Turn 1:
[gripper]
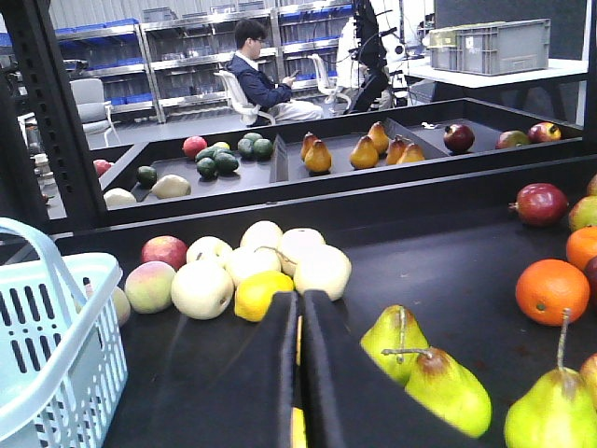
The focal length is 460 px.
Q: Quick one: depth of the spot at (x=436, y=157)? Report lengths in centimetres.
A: 110.3
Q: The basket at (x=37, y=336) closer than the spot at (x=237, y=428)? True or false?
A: false
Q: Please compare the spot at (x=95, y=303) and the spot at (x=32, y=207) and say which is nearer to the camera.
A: spot at (x=95, y=303)
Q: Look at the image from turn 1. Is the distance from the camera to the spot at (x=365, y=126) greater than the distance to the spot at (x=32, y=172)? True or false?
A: true
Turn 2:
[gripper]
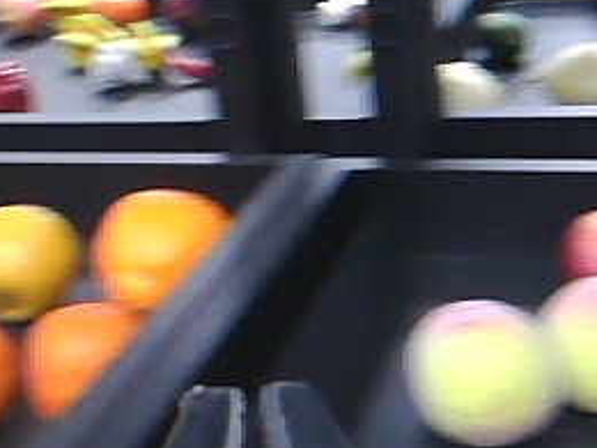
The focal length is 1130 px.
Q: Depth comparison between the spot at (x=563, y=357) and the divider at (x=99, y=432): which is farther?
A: spot at (x=563, y=357)
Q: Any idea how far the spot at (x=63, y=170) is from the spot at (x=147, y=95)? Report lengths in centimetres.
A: 43.0
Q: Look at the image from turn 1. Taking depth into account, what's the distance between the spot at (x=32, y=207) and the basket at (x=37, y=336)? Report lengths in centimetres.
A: 44.1
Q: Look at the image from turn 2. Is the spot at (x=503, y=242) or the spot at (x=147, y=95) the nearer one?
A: spot at (x=503, y=242)
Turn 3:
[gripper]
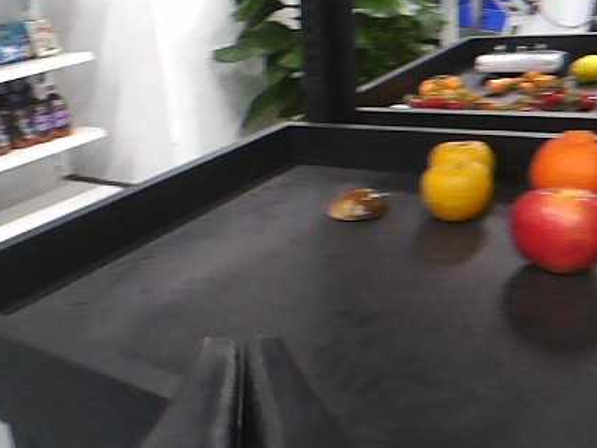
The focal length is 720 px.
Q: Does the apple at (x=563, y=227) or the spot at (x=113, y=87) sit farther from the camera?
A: spot at (x=113, y=87)
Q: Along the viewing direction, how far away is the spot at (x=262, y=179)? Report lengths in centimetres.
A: 116.0
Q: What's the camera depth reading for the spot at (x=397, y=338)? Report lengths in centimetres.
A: 68.0
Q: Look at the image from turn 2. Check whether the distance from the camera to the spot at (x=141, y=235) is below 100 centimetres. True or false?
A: true
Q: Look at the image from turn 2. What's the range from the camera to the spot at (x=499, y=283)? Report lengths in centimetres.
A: 80.7
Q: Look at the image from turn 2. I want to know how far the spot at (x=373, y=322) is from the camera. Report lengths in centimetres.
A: 75.8
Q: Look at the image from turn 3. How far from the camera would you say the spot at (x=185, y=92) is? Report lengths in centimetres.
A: 278.3
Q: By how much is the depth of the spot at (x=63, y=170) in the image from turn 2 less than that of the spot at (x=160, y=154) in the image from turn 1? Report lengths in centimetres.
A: 67.1
